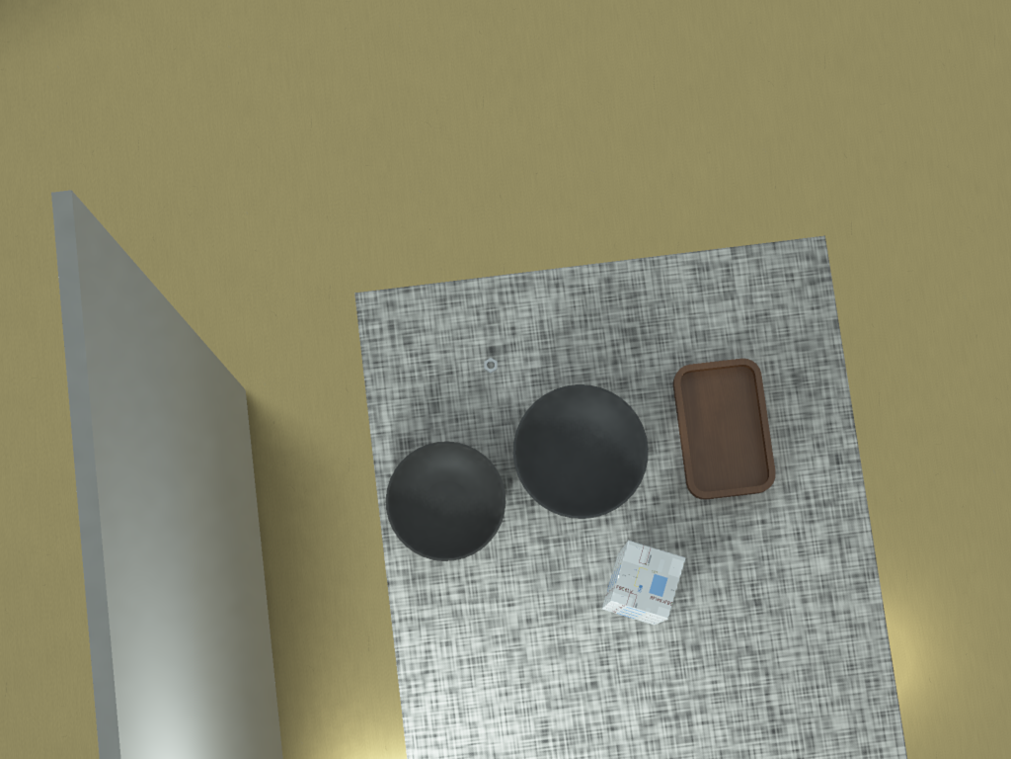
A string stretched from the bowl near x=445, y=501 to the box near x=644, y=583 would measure 1.1 feet.
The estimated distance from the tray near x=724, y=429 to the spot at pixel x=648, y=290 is 0.7 feet.
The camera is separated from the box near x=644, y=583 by 6.8 feet.
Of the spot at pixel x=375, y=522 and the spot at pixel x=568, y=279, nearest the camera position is the spot at pixel x=568, y=279.
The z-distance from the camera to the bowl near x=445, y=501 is 7.5 feet.
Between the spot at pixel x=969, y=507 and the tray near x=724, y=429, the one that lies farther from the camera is the spot at pixel x=969, y=507.
